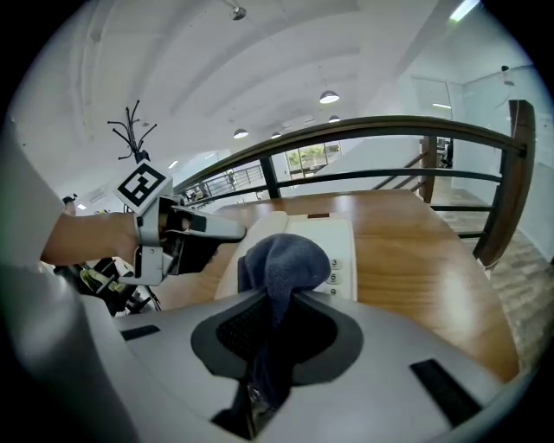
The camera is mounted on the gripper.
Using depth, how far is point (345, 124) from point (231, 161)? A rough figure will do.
roughly 25 inches
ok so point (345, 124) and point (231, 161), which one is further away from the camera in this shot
point (231, 161)
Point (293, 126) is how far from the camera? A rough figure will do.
roughly 209 inches
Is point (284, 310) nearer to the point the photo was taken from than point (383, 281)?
yes
